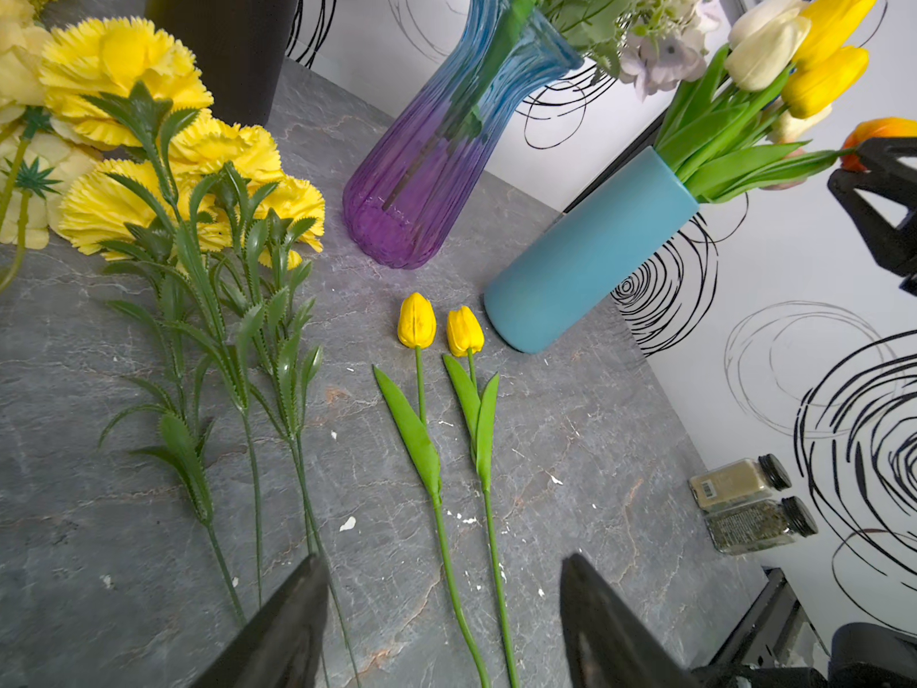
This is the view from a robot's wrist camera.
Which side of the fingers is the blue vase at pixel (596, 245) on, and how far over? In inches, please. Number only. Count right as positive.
+5.6
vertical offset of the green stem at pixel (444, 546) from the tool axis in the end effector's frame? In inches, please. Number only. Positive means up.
-5.6
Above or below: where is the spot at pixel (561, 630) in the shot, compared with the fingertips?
below
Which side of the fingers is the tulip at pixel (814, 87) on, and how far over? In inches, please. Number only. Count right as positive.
+10.3
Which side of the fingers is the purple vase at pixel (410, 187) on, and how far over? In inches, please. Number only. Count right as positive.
-1.2
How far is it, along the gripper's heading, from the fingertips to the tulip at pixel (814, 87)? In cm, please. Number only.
25.9
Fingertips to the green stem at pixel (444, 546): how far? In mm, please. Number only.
182
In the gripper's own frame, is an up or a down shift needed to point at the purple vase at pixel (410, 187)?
up
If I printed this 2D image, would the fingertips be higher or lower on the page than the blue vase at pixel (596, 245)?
lower
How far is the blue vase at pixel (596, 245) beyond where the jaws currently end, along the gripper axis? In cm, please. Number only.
30.3
